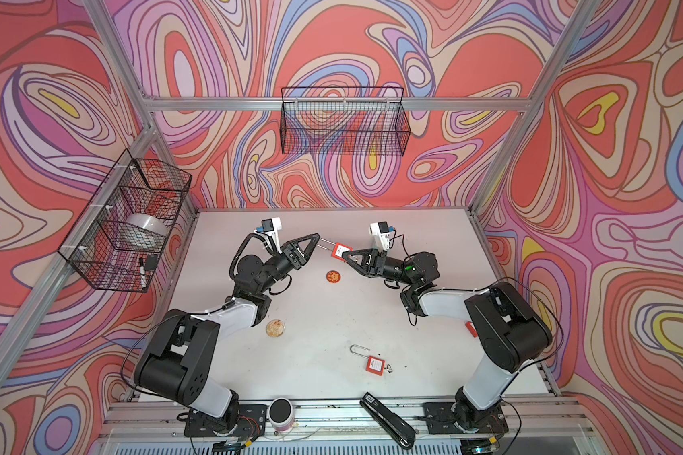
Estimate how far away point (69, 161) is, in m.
0.658
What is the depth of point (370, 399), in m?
0.748
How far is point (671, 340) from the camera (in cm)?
57.0
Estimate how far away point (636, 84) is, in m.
0.636
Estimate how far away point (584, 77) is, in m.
0.768
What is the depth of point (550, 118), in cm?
87.8
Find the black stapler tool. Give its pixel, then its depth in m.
(402, 434), 0.676 m
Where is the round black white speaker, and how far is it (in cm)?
(280, 410), 71.4 cm
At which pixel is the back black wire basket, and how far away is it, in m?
(362, 121), 1.004 m
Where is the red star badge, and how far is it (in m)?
(333, 276), 1.023 m
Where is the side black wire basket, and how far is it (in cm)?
(114, 245), 75.5 cm
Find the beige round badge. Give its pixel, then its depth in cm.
(275, 328), 89.8 cm
